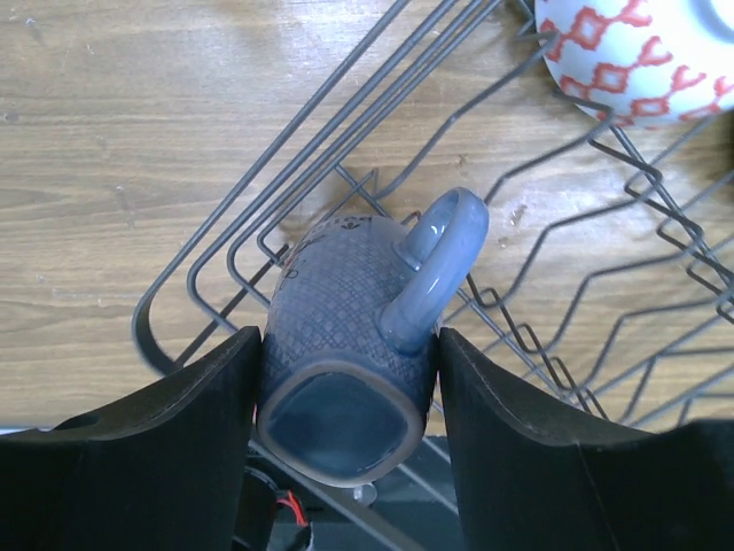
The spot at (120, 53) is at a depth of 22 centimeters.
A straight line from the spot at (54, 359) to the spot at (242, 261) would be 16 centimeters long.
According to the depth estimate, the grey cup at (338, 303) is 13 centimeters from the camera.
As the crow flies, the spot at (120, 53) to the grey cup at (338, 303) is 19 centimeters.
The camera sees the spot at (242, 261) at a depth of 27 centimeters.
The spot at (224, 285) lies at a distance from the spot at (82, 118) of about 12 centimeters.
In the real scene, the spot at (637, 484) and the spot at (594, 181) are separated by 23 centimeters, point to point.
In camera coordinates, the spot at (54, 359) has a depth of 31 centimeters.
